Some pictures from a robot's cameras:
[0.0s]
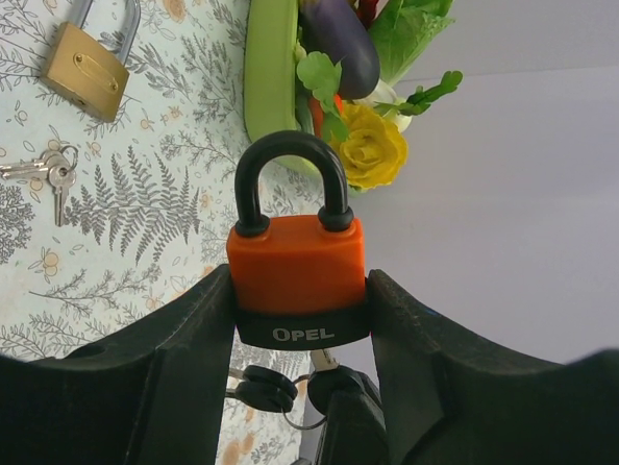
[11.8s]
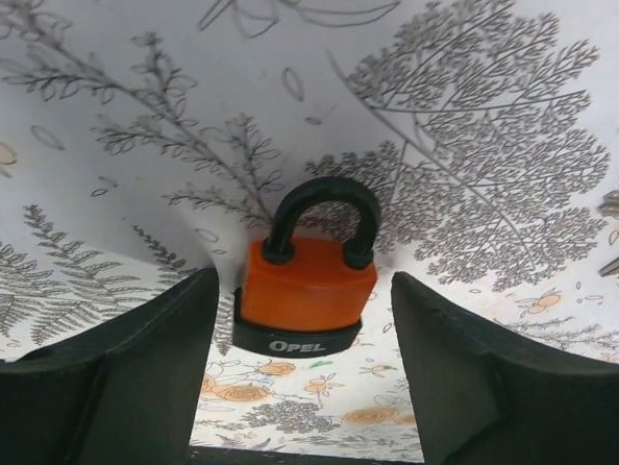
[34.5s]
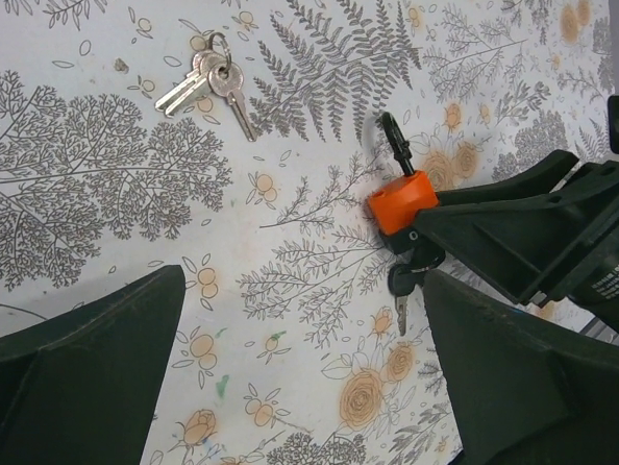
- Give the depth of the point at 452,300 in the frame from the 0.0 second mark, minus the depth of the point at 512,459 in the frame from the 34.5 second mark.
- 61.2 cm
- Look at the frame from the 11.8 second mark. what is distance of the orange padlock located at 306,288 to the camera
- 12.4 cm
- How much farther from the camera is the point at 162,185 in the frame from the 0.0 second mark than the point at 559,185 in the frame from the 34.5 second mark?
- 9.3 cm
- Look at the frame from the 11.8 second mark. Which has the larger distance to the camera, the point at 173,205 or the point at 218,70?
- the point at 173,205
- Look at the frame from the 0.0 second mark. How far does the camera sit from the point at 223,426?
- 49.0 cm
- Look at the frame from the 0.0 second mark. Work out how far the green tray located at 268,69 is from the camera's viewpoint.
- 45.3 cm
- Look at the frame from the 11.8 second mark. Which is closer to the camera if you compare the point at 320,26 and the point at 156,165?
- the point at 320,26
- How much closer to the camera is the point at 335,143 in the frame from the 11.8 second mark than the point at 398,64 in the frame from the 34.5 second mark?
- 18.1 cm
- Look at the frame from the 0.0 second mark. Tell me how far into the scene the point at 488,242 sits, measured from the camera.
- 69.6 cm
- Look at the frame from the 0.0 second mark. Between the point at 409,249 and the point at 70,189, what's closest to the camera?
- the point at 70,189
